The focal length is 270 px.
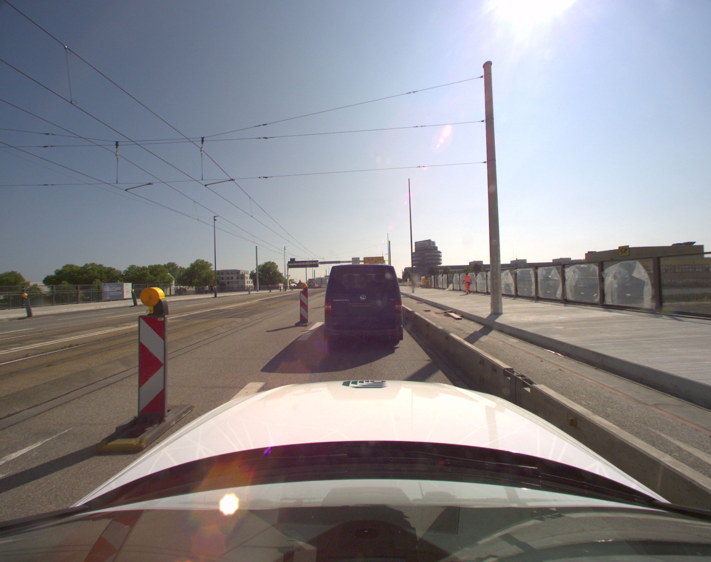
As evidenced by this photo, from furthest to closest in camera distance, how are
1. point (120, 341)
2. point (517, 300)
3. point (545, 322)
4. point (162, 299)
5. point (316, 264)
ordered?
point (316, 264)
point (162, 299)
point (517, 300)
point (545, 322)
point (120, 341)

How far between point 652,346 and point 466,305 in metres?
8.47

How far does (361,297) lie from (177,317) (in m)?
8.93

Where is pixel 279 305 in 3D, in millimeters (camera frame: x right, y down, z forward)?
(-4731, 1480, 15643)

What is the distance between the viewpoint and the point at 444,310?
13.0 metres

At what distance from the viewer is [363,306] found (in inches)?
229

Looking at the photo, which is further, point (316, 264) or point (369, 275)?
point (316, 264)

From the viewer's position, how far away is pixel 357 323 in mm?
5833

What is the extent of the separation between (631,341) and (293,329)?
8306mm

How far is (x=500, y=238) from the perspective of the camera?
33.0 ft

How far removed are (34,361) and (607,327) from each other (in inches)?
483

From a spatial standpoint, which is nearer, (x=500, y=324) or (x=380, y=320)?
(x=380, y=320)

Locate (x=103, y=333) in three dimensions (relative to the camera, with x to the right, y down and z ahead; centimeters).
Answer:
(-723, 149, 749)

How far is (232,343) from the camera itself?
21.9 ft

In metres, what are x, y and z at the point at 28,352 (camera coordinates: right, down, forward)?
(-6.83, 1.49, 5.48)

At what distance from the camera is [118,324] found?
9331mm

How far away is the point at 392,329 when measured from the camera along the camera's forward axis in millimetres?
5835

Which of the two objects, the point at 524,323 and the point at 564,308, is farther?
the point at 564,308

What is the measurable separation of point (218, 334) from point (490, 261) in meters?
9.81

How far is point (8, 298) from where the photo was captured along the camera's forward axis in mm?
20779

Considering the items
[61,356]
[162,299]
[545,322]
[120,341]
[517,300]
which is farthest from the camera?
[162,299]

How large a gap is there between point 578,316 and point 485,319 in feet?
8.96

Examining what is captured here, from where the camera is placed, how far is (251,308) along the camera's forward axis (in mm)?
13999
